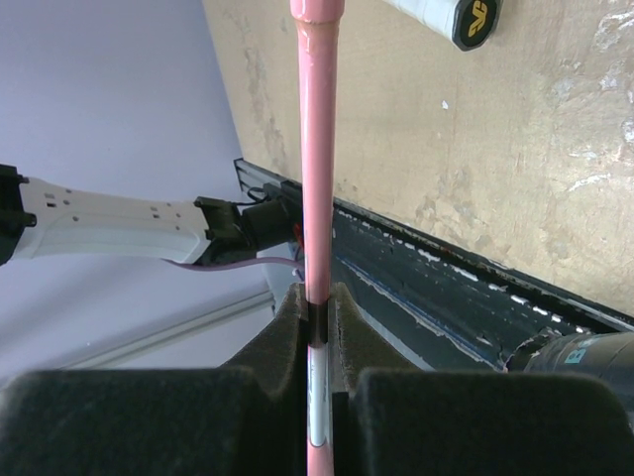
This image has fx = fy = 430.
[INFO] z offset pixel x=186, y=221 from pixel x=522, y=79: 29 cm.
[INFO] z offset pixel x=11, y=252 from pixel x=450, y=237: 6 cm.
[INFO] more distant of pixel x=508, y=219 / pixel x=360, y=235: Pixel x=360, y=235.
